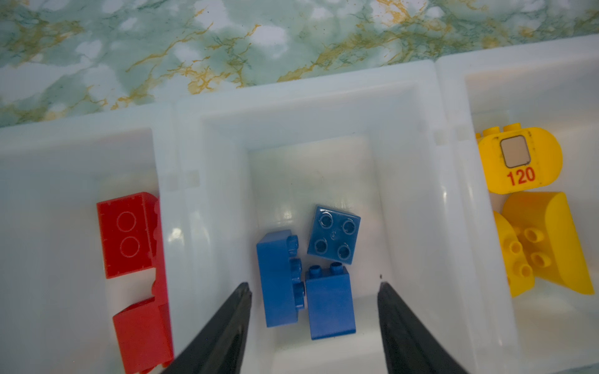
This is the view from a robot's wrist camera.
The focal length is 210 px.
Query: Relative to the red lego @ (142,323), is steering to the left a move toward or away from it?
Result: toward
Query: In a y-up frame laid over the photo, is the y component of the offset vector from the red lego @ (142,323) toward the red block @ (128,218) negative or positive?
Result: positive
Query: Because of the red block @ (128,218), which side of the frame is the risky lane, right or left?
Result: left
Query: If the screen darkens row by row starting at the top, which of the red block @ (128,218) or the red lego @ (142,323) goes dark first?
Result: the red block
